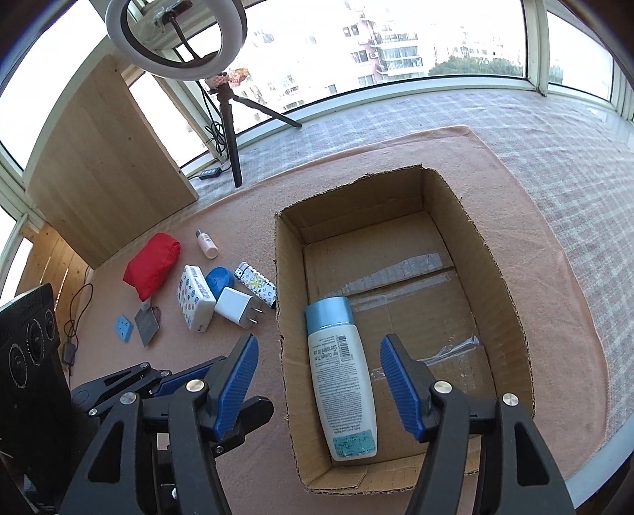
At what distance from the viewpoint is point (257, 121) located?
0.474m

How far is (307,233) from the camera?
27.2 cm

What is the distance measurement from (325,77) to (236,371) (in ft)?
1.854

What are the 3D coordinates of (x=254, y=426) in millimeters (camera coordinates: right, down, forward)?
(-33, 79, 107)

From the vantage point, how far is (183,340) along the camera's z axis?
293 mm

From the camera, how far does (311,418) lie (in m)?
0.169

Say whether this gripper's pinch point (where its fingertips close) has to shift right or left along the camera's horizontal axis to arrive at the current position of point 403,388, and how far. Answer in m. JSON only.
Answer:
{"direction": "right", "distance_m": 0.030}

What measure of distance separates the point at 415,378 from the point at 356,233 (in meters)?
0.210

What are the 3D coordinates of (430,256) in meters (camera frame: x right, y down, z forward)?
(0.113, -0.019, 0.227)

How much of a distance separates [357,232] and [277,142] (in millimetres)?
323

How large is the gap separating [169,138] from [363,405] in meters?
0.643

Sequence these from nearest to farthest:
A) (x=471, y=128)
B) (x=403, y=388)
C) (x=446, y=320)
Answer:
(x=403, y=388)
(x=446, y=320)
(x=471, y=128)

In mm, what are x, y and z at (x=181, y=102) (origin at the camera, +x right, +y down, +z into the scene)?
(-272, -342, 338)

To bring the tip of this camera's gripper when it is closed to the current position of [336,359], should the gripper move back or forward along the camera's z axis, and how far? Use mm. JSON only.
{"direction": "forward", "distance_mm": 57}

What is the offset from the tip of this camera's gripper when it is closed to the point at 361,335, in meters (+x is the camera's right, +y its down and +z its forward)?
(0.039, 0.019, 0.089)

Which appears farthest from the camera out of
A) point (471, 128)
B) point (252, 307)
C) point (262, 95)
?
point (262, 95)

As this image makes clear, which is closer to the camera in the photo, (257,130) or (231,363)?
(231,363)

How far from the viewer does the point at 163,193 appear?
0.425m

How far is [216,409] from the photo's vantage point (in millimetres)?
65

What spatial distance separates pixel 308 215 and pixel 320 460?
0.759ft

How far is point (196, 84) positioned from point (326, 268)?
0.474 metres

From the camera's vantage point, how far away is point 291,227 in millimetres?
260

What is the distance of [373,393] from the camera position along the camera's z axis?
18.9cm

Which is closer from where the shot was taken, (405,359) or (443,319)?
(405,359)

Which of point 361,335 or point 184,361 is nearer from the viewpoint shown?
point 361,335

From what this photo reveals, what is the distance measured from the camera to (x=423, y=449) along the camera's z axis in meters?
0.151

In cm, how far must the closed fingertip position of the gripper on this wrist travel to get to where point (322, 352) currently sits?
7.0
